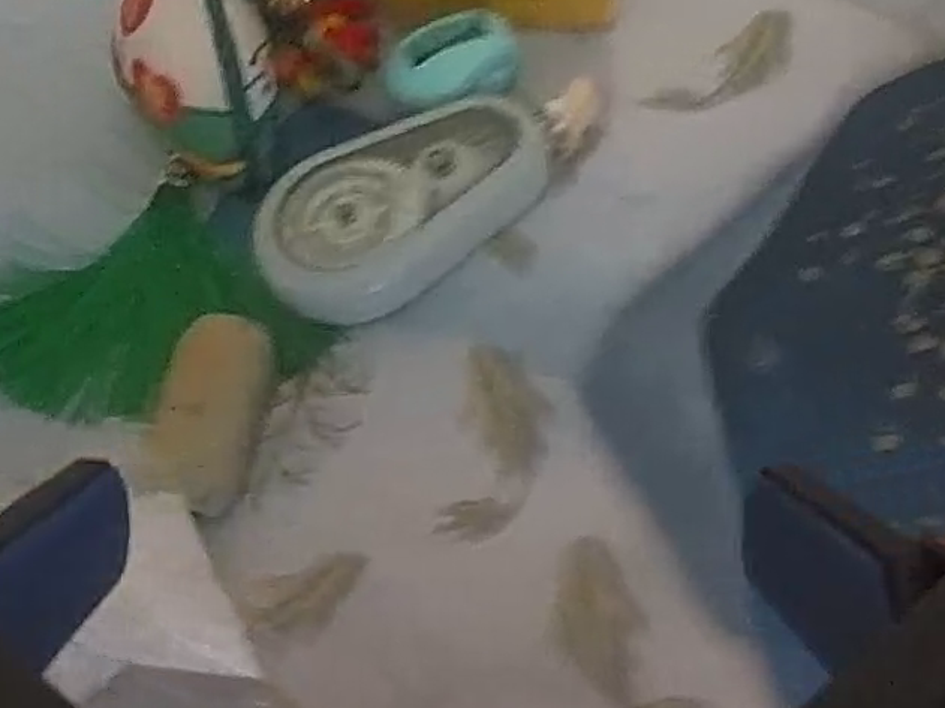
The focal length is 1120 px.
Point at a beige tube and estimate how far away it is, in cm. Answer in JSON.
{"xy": [210, 409], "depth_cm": 26.9}
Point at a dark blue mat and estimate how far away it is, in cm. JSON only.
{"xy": [887, 291], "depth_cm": 26.1}
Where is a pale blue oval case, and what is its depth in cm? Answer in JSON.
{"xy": [399, 214], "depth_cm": 29.1}
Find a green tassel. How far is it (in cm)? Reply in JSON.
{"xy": [114, 319], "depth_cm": 30.9}
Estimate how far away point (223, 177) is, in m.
0.316
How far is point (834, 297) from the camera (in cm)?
26.4
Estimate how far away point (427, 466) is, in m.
0.263
